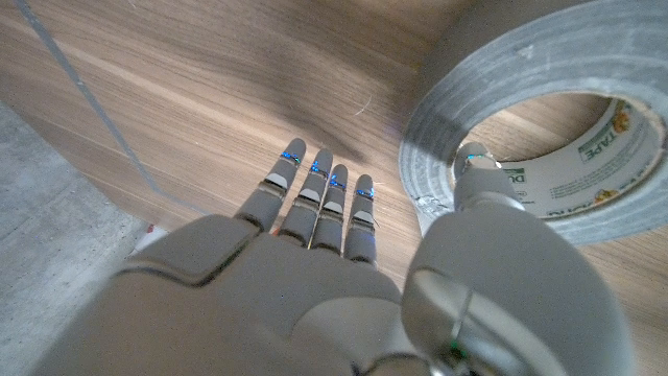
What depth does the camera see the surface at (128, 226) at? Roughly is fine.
It's 67 centimetres away.
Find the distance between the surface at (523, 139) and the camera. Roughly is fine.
About 15 centimetres.
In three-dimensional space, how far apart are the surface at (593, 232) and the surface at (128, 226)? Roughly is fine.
Looks like 93 centimetres.
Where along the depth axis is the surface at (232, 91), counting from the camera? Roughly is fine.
Approximately 20 centimetres.
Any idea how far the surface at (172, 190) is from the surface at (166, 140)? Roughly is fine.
They're about 15 centimetres apart.
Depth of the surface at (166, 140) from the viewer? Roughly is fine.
Close to 30 centimetres.
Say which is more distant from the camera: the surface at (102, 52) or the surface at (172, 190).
The surface at (172, 190) is more distant.
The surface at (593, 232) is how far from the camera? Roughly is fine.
Roughly 13 centimetres from the viewpoint.
